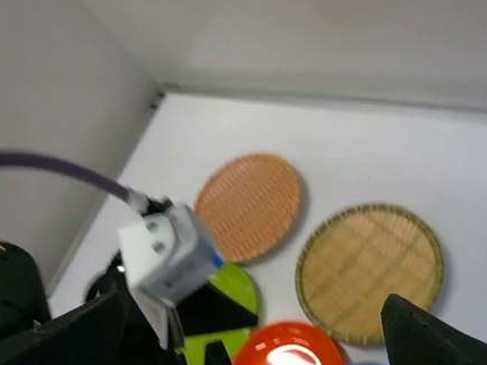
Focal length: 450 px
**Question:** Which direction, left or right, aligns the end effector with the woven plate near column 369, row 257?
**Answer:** right

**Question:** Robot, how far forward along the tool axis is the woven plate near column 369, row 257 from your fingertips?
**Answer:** 259 millimetres

